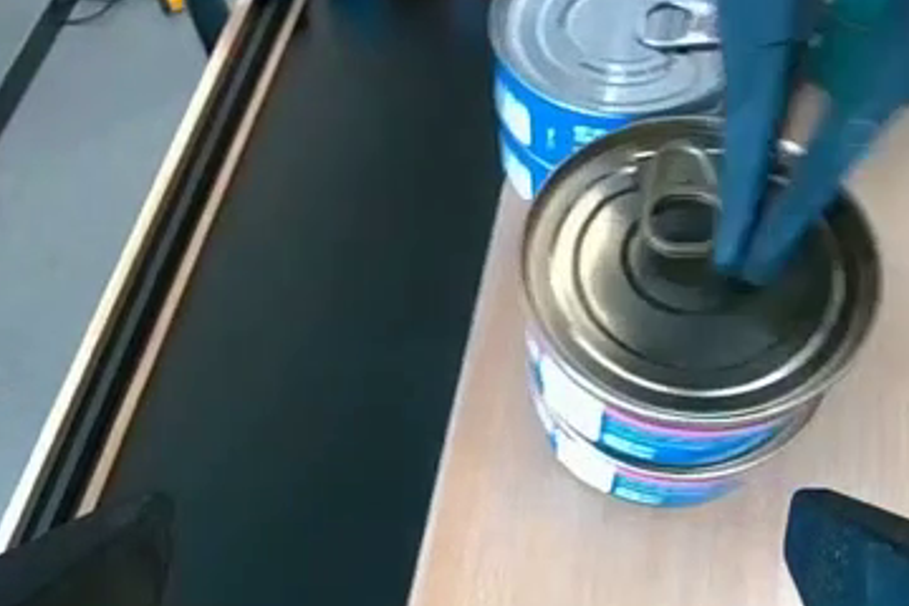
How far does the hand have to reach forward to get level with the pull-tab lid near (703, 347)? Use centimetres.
8.7 cm
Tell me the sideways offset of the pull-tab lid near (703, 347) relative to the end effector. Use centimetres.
5.8 cm to the right
